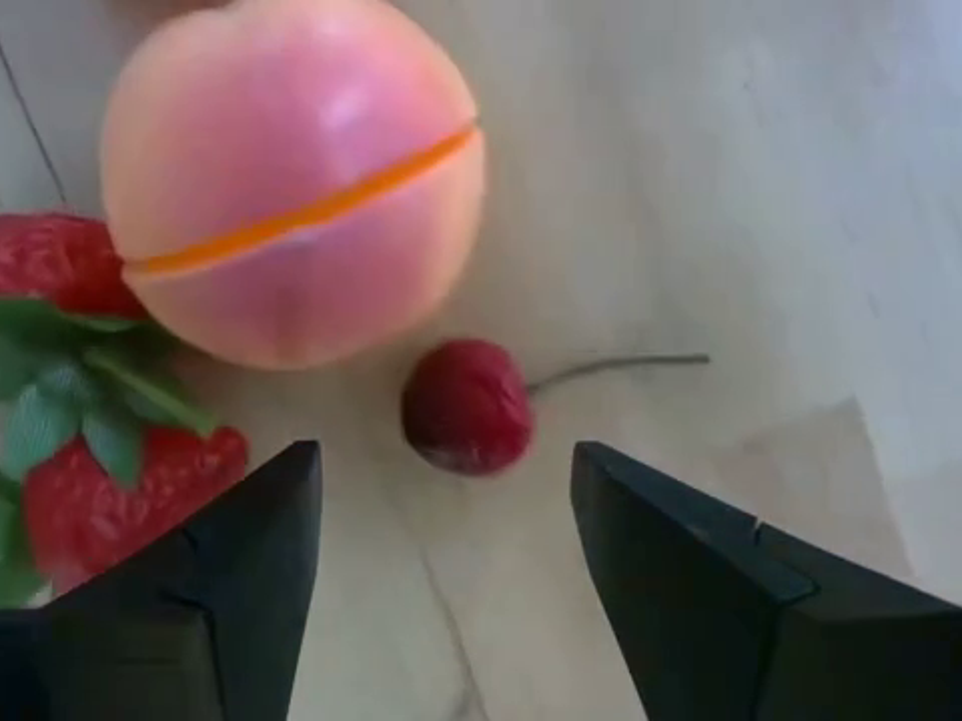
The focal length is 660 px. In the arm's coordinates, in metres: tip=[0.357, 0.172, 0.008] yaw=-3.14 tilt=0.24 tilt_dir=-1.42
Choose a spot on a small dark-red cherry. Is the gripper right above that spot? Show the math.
Small dark-red cherry: at (469, 407)
Where the gripper would land: (463, 468)
Error right in the image ≈ 0.001 m
Error up in the image ≈ 0.010 m
Image right, in the arm's axes = (cos(yaw), sin(yaw)) = (cos(-3.14), sin(-3.14)) = (-1.000, -0.002)
Image up, in the arm's axes = (-sin(yaw), cos(yaw)) = (0.002, -1.000)
Move = error right * image right + error up * image up = 0.001 * (-1.000, -0.002) + 0.010 * (0.002, -1.000) = (-0.001, -0.010) m
New position = tip + move = (0.357, 0.172) + (-0.001, -0.010) = (0.356, 0.162) m
Distance to move = sqrt((-0.001)^2 + (-0.010)^2) = 0.010 m
Lined up (within 0.02 m)? 0.010 < 0.02, so yes
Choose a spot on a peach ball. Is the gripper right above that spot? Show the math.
Peach ball: at (289, 179)
Where the gripper would land: (463, 468)
Error right in the image ≈ -0.021 m
Error up in the image ≈ 0.042 m
Image right, in the arm's axes = (cos(yaw), sin(yaw)) = (cos(-3.14), sin(-3.14)) = (-1.000, -0.002)
Image up, in the arm's axes = (-sin(yaw), cos(yaw)) = (0.002, -1.000)
Move = error right * image right + error up * image up = -0.021 * (-1.000, -0.002) + 0.042 * (0.002, -1.000) = (0.021, -0.042) m
New position = tip + move = (0.357, 0.172) + (0.021, -0.042) = (0.378, 0.130) m
Distance to move = sqrt(0.021^2 + (-0.042)^2) = 0.047 m
Lined up (within 0.02 m)? 0.047 >= 0.02, so no
